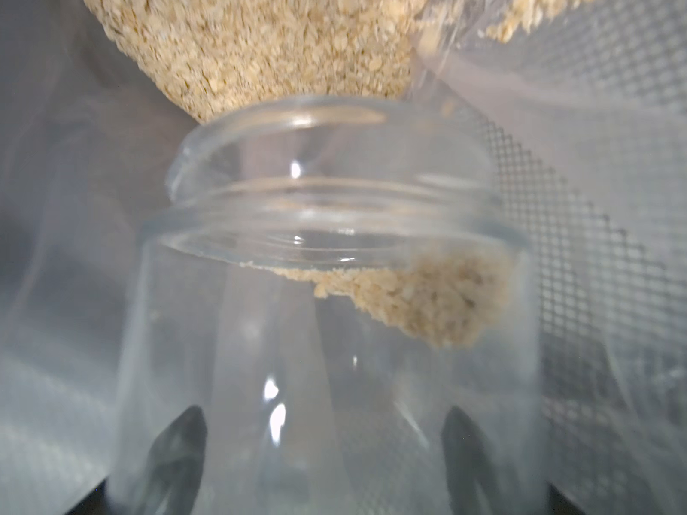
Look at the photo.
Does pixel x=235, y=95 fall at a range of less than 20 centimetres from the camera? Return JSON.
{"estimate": true}
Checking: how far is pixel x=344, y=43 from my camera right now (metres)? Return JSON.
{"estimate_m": 0.14}
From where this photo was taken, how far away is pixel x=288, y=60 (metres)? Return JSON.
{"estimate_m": 0.14}
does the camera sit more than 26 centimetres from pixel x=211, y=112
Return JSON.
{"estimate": false}
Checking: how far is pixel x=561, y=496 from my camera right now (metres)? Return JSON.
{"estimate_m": 0.07}
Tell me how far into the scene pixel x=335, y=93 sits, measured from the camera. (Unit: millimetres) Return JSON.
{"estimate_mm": 154}
